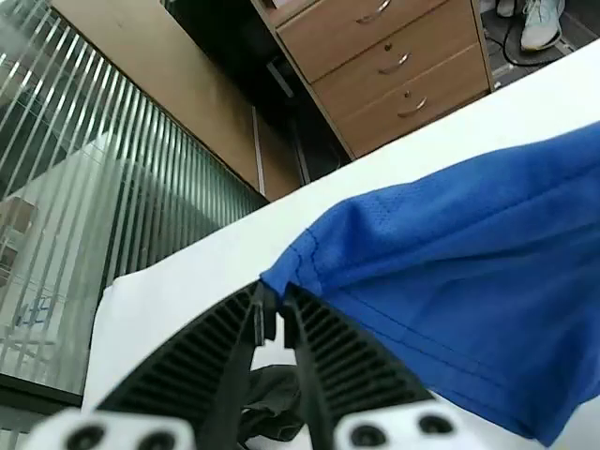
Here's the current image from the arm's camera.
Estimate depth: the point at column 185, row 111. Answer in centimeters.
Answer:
around 145.8 centimeters
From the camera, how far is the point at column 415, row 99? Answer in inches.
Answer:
around 59.5 inches
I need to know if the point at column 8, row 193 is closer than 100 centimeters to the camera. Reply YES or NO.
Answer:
YES
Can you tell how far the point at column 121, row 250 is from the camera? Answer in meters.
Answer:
around 0.880 meters
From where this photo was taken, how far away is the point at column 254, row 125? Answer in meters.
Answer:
around 1.985 meters
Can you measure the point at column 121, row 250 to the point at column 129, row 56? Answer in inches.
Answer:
around 30.9 inches
